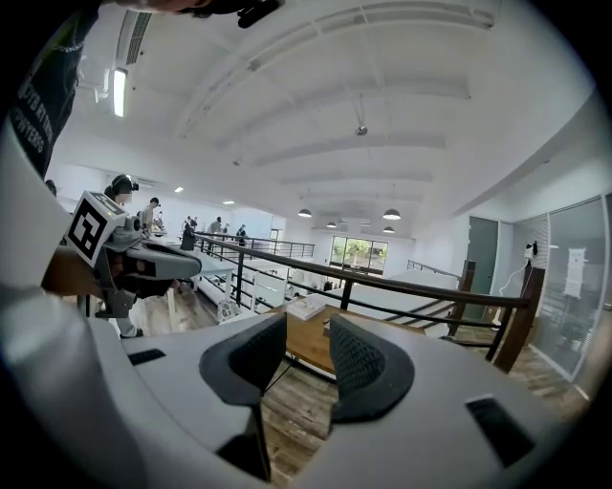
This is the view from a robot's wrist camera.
Prompt: quick q: the point at (345,160) farther from cam than the point at (286,251)? Write 1 for yes and 0 for no.
Response: 0

Prompt: Which is further into the scene, the point at (299,159) or the point at (306,329)?
Response: The point at (299,159).

Prompt: From this vantage point, how far off is the point at (390,286)?
Response: Approximately 0.98 meters.

Prompt: Of the point at (429,316) and the point at (379,257), which sits deeper in the scene?
Response: The point at (379,257).

